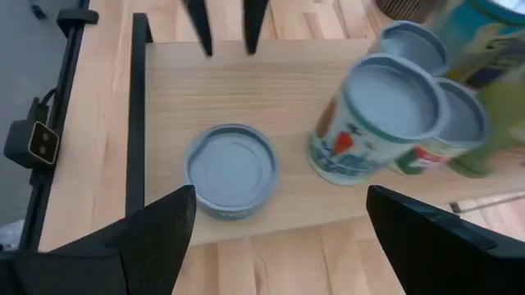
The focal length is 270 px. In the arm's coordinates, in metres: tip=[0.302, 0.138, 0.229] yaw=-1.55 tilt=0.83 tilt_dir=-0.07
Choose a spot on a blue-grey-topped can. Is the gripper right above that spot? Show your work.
Blue-grey-topped can: at (230, 159)
Spot straight below the gripper: (262, 233)
Error right in the picture ≈ -0.025 m
Error up in the picture ≈ 0.044 m
Picture right, in the arm's axes = (cos(yaw), sin(yaw)) = (cos(-1.55), sin(-1.55)) = (0.021, -1.000)
Picture up, in the arm's axes = (-sin(yaw), cos(yaw)) = (1.000, 0.021)
Move = error right × picture right + error up × picture up = -0.025 × (0.021, -1.000) + 0.044 × (1.000, 0.021) = (0.043, 0.026) m
New position = tip + move = (0.302, 0.138) + (0.043, 0.026) = (0.345, 0.164) m
Distance to move = √(0.043² + 0.026²) = 0.050 m
Lined up (within 0.02 m)? 0.050 ≥ 0.02, so no
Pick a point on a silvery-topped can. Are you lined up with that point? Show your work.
Silvery-topped can: at (407, 40)
Spot straight below the gripper: (262, 233)
Error right in the picture ≈ 0.122 m
Error up in the picture ≈ 0.158 m
Picture right, in the arm's axes = (cos(yaw), sin(yaw)) = (cos(-1.55), sin(-1.55)) = (0.021, -1.000)
Picture up, in the arm's axes = (-sin(yaw), cos(yaw)) = (1.000, 0.021)
Move = error right × picture right + error up × picture up = 0.122 × (0.021, -1.000) + 0.158 × (1.000, 0.021) = (0.161, -0.119) m
New position = tip + move = (0.302, 0.138) + (0.161, -0.119) = (0.463, 0.019) m
Distance to move = √(0.161² + (-0.119)²) = 0.200 m
Lined up (within 0.02 m)? 0.200 ≥ 0.02, so no
